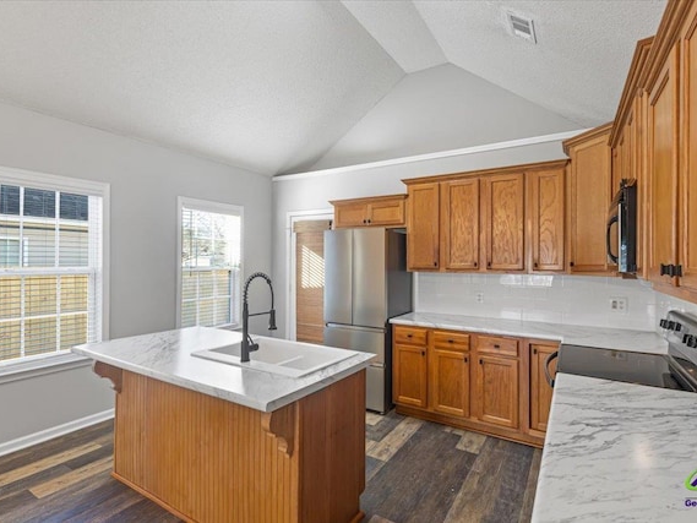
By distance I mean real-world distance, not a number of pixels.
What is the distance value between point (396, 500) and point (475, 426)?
1.18 meters

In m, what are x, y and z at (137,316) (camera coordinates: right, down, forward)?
(-2.07, 0.54, 3.73)

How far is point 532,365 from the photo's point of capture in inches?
116

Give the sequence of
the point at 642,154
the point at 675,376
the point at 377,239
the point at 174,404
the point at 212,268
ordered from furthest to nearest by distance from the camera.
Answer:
the point at 212,268
the point at 377,239
the point at 174,404
the point at 675,376
the point at 642,154

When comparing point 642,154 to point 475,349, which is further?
point 475,349

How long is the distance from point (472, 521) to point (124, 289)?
3.44 m

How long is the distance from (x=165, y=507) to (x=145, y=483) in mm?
239

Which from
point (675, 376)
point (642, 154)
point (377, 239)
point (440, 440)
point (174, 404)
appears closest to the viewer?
point (642, 154)

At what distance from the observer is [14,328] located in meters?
3.01

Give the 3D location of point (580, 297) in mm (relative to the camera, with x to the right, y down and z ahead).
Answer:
(2078, 318, 3307)

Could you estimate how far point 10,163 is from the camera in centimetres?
291

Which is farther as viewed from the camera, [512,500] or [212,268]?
[212,268]

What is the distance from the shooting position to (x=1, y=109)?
2.86 meters

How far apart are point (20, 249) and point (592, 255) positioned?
4432 mm

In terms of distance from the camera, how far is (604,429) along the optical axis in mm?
1208

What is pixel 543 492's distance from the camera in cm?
89

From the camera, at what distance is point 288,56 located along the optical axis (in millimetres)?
3379

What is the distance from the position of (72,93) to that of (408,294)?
346 cm

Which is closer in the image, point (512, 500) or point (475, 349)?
point (512, 500)

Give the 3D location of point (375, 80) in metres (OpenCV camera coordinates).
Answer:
(0.30, -2.00, 4.11)

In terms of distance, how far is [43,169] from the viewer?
308 centimetres

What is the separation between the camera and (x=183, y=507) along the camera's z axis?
7.10 feet

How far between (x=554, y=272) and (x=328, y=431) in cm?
232
